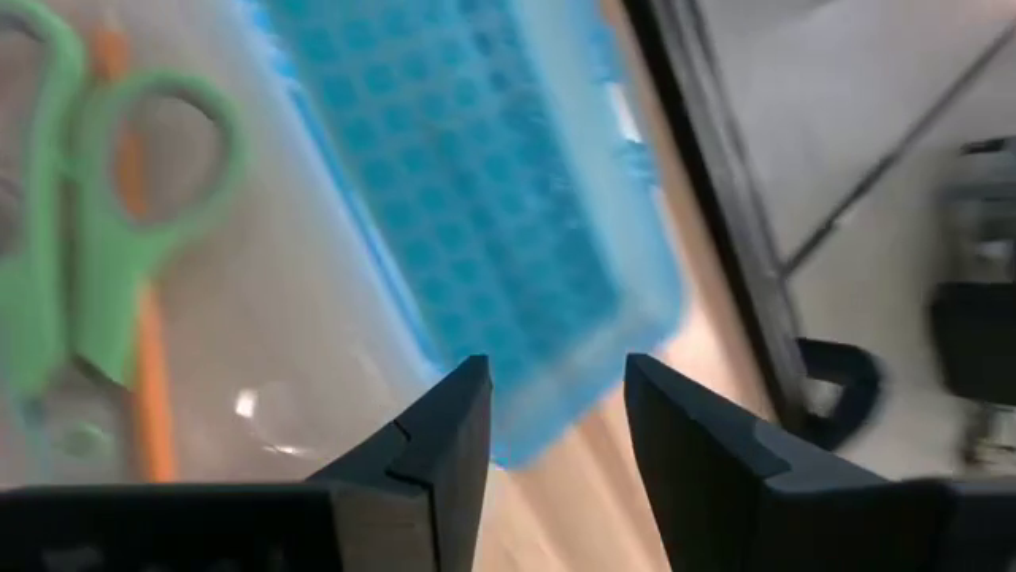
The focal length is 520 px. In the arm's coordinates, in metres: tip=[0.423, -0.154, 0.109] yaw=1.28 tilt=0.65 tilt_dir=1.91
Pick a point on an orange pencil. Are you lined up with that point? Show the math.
Orange pencil: pixel (148, 374)
Spot straight below the gripper: (393, 335)
Error right in the picture ≈ -0.080 m
Error up in the picture ≈ -0.008 m
Picture right, in the arm's axes = (cos(yaw), sin(yaw)) = (cos(1.28), sin(1.28)) = (0.287, 0.958)
Picture up, in the arm's axes = (-sin(yaw), cos(yaw)) = (-0.958, 0.287)
Move = error right × picture right + error up × picture up = -0.080 × (0.287, 0.958) + (-0.008) × (-0.958, 0.287) = (-0.015, -0.079) m
Goal = tip + move = (0.423, -0.154) + (-0.015, -0.079) = (0.408, -0.233) m
Distance to move = √((-0.015)² + (-0.079)²) = 0.080 m
Lined up (within 0.02 m)? 0.080 ≥ 0.02, so no
